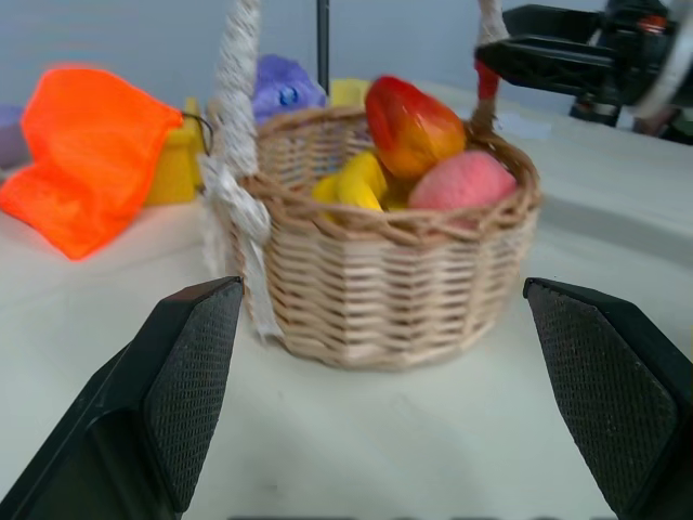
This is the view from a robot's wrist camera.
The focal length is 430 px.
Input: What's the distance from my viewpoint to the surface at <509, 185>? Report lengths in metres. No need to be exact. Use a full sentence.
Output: The camera sees the surface at <509, 185> at a depth of 0.24 m.
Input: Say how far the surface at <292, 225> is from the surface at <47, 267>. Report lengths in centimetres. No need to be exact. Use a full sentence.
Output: Measured point to point, the surface at <292, 225> and the surface at <47, 267> are 25 cm apart.
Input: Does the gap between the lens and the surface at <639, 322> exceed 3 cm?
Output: yep
